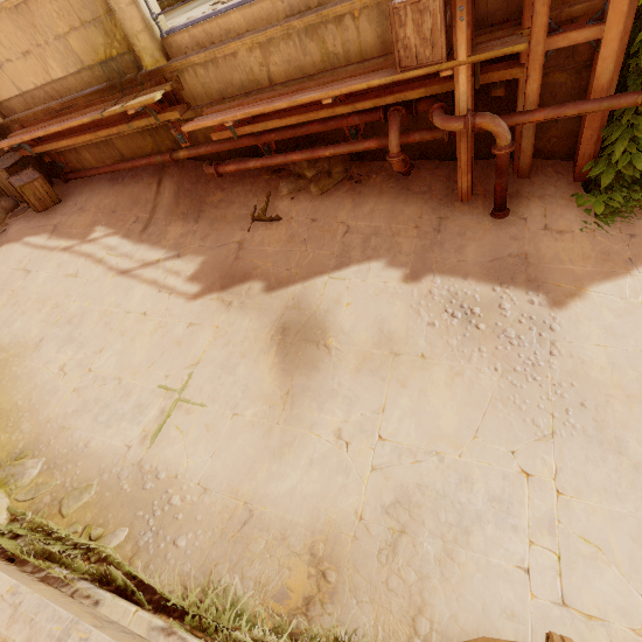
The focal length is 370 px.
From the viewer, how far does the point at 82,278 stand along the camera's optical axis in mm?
6418

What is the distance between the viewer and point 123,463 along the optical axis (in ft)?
13.9

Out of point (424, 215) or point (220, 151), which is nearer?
point (424, 215)

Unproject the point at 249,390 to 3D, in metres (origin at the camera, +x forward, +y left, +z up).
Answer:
(4.63, 0.90, -0.87)

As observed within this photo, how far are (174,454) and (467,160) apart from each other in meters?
5.24

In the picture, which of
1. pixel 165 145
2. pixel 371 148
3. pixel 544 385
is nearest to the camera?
pixel 544 385

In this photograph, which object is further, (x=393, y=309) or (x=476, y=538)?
(x=393, y=309)

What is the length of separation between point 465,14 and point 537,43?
38.9 inches

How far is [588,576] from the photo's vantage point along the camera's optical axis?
3.05m

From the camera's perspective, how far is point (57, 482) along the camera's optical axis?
4137 mm

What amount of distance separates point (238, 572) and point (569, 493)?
10.1 feet

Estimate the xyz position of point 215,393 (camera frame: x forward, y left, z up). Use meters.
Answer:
(4.69, 1.35, -0.93)

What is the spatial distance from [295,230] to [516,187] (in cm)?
327

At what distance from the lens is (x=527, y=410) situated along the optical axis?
393 cm

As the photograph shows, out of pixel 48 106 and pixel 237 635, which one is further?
pixel 48 106

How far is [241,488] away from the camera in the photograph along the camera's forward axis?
12.6 ft

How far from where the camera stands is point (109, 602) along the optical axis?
3.06 m

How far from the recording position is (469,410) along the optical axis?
403cm

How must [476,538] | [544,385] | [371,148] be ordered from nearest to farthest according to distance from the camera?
1. [476,538]
2. [544,385]
3. [371,148]

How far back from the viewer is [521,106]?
484 cm

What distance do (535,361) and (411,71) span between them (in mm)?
3622

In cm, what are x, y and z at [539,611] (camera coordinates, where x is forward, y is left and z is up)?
(293, -170, -227)

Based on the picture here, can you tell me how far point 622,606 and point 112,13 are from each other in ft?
30.3
